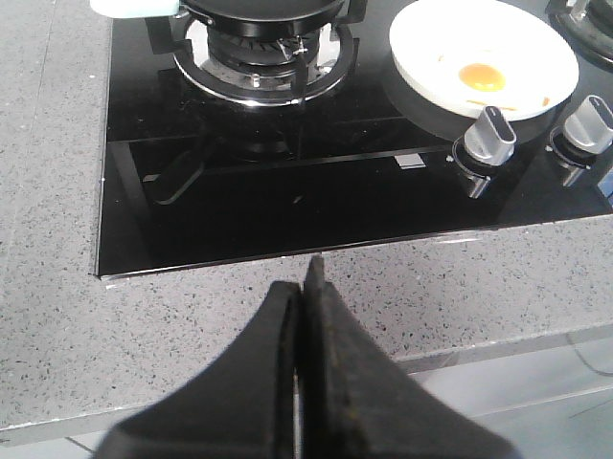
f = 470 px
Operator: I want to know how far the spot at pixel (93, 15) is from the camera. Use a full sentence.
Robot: From where the picture was taken, the spot at pixel (93, 15) is about 49.0 cm away.
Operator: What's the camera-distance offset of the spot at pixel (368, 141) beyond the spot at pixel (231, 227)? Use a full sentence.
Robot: With the spot at pixel (231, 227) set to zero depth, the spot at pixel (368, 141) sits at 6.2 cm.
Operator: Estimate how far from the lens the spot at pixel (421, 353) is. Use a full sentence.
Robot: In camera coordinates, the spot at pixel (421, 353) has a depth of 30.7 cm.
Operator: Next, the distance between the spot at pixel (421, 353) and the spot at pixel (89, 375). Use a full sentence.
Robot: A string stretched from the spot at pixel (421, 353) to the spot at pixel (89, 375) would measure 20.6 cm.
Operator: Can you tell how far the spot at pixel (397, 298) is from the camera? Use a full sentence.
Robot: Seen from the camera, the spot at pixel (397, 298) lies at a depth of 32.9 cm.
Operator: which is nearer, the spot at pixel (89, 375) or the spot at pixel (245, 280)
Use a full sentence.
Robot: In the comparison between the spot at pixel (89, 375) and the spot at pixel (245, 280), the closer to the camera is the spot at pixel (89, 375).
